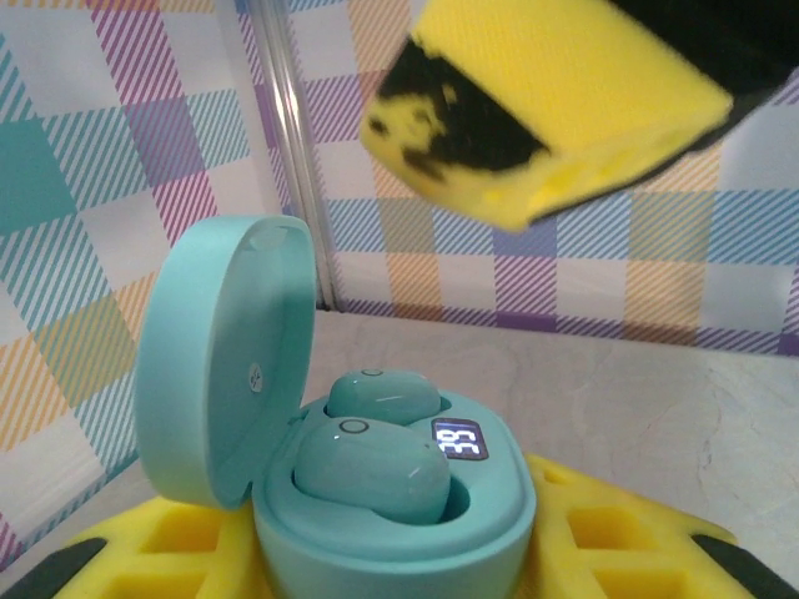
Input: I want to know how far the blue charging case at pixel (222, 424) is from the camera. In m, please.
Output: ~0.065 metres
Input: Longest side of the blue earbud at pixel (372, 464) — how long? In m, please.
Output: ~0.021 metres
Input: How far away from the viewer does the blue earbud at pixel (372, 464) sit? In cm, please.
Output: ~6.1 centimetres
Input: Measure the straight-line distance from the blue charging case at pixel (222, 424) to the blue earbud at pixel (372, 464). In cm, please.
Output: ~2.1 centimetres
